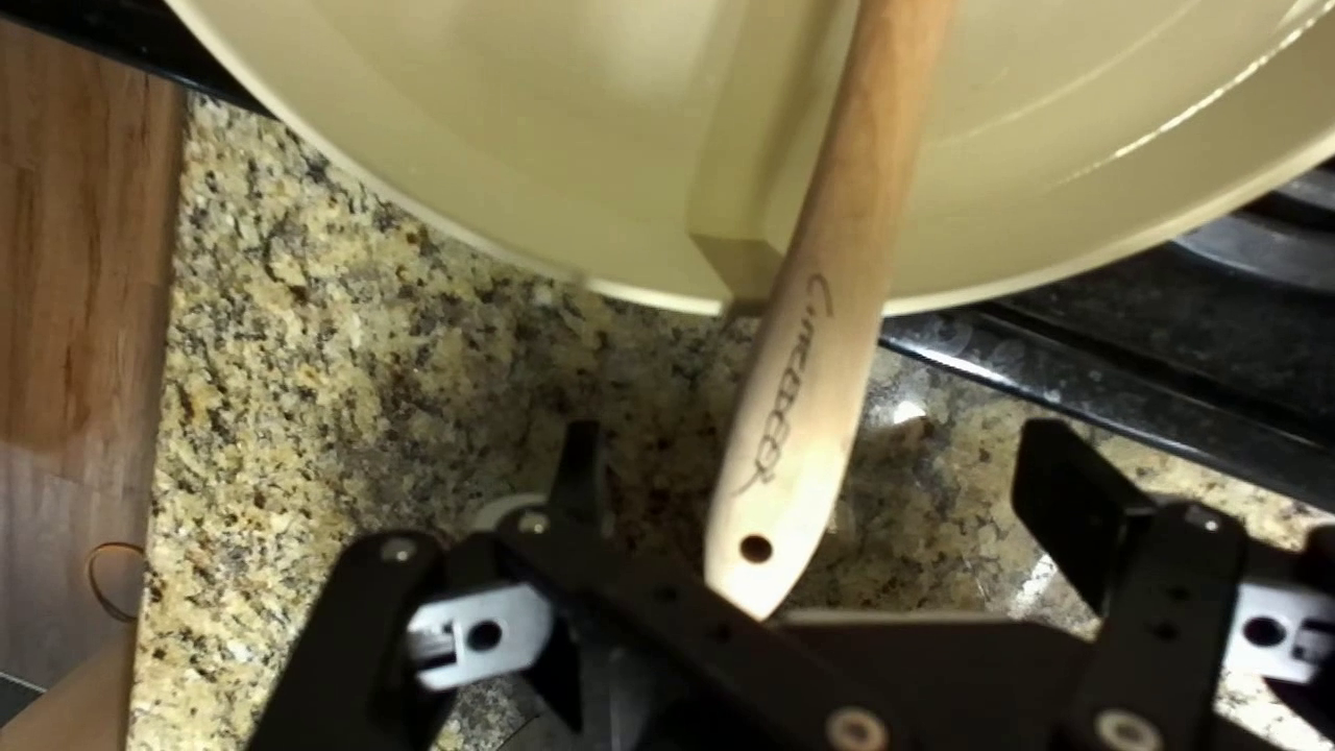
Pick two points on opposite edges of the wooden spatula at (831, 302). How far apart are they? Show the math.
Actual size: about 1.9 cm
Edge pixels: (773, 287), (880, 316)
Size in pixels = sqrt((880 - 773)^2 + (316 - 287)^2) = 111 px
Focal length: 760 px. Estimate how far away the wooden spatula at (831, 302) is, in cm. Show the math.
Distance from the camera = focal length * actual size / size in pixels = 760 * 1.9 / 111 = 13.0 cm
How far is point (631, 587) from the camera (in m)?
0.09
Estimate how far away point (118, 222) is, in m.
1.27
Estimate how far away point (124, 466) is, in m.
1.44
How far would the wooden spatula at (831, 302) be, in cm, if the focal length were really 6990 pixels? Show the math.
Distance from the camera = focal length * actual size / size in pixels = 6990 * 1.9 / 111 = 119.6 cm
